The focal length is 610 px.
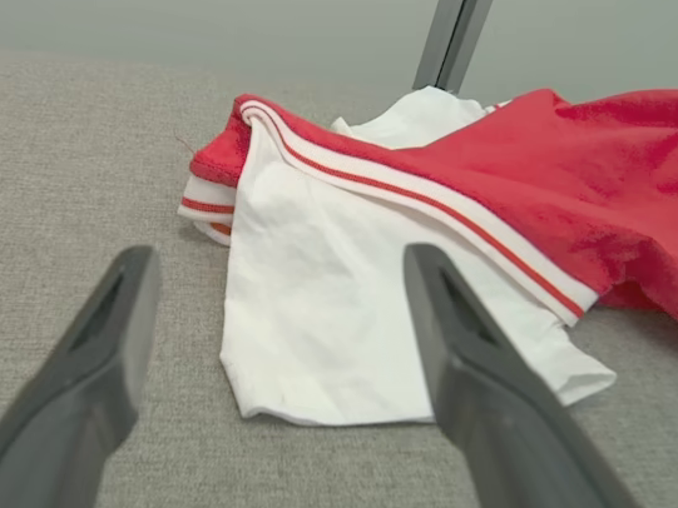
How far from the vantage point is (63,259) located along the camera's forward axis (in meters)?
0.227

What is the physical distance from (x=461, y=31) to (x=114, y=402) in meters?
0.748

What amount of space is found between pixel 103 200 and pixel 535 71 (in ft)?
2.197

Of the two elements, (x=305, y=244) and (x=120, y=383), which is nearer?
(x=120, y=383)

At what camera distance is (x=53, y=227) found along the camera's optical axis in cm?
24.0

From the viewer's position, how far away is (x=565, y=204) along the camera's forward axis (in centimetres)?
25.2

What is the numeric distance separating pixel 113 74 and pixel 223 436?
0.281 meters

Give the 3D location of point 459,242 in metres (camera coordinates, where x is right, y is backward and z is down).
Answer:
(0.046, -0.243, -0.005)

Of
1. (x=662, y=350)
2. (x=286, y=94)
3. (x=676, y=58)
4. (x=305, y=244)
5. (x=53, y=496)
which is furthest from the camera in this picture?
(x=676, y=58)

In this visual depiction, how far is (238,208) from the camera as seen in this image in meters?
0.225

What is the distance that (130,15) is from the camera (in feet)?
2.151

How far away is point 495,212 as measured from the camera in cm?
24.8

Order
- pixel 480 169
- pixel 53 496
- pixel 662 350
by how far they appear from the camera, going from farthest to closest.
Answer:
pixel 480 169 > pixel 662 350 > pixel 53 496

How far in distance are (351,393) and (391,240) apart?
0.211 feet

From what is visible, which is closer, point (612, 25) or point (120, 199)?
point (120, 199)

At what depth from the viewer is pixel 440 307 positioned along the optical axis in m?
0.090

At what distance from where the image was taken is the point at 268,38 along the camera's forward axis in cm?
69.7

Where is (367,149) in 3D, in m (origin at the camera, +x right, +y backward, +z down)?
(0.012, -0.258, -0.044)

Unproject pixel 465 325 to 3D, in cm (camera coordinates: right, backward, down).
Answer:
(1.8, -9.0, 1.0)

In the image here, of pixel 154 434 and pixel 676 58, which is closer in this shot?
pixel 154 434

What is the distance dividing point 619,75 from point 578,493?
858 millimetres

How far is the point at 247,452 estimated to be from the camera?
0.607ft

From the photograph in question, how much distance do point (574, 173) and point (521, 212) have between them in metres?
0.066
